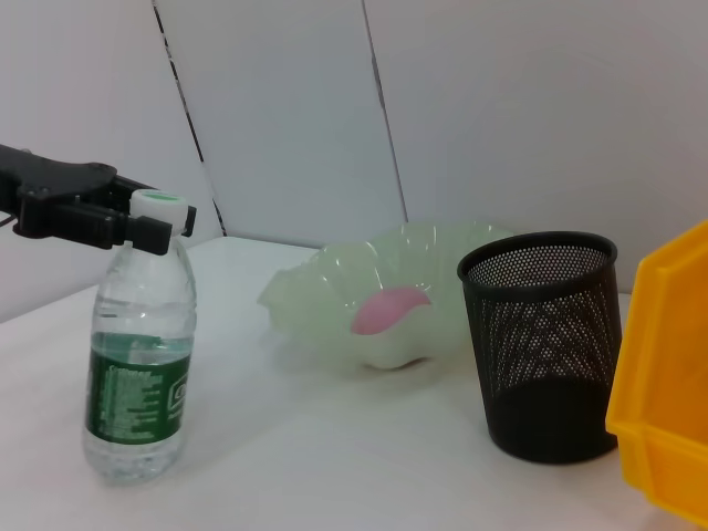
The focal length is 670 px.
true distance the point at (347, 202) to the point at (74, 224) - 40.7cm
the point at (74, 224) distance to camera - 38.0cm
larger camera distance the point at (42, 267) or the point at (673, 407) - the point at (42, 267)
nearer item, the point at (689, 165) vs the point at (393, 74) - the point at (689, 165)
